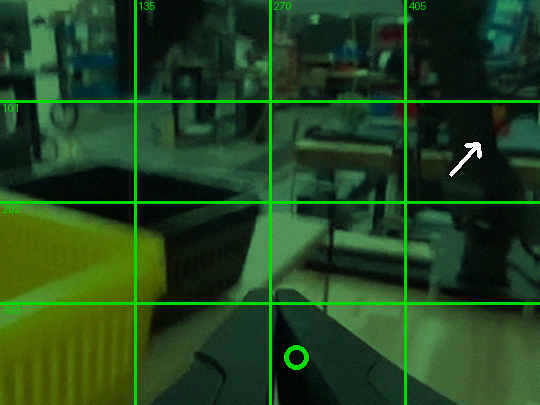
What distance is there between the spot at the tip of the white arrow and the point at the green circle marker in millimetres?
607 mm

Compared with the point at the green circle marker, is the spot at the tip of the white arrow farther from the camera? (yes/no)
Yes

